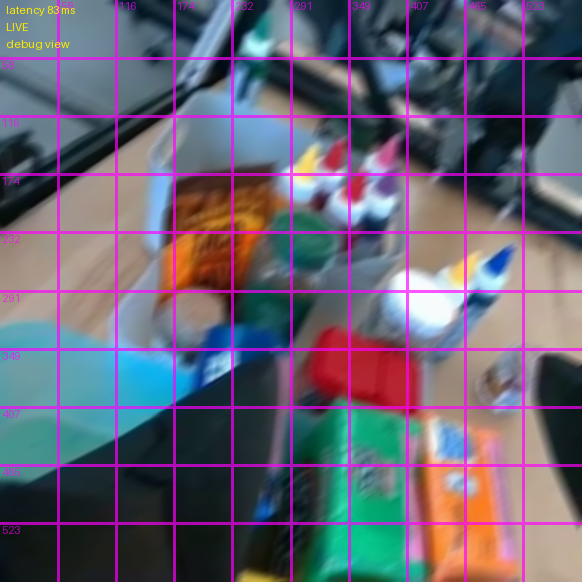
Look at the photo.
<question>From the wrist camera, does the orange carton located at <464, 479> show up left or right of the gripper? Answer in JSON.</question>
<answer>{"answer": "right"}</answer>
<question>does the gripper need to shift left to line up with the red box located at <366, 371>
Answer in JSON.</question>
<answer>{"answer": true}</answer>
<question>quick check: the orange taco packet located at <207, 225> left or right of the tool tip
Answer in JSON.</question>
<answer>{"answer": "left"}</answer>
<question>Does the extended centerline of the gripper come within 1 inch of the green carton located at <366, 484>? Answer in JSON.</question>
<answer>{"answer": false}</answer>
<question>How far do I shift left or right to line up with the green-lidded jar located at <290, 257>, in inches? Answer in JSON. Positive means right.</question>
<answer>{"right_in": -2}</answer>
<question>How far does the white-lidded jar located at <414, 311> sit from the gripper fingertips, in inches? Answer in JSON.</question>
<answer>{"answer_in": 8}</answer>
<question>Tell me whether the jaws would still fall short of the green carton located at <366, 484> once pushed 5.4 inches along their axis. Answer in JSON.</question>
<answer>{"answer": false}</answer>
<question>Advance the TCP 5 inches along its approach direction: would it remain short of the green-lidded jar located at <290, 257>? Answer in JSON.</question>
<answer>{"answer": true}</answer>
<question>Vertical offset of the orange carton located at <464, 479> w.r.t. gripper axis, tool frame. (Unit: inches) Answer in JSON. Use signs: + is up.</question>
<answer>{"up_in": -4}</answer>
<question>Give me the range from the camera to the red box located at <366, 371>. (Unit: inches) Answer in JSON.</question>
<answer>{"answer_in": 12}</answer>
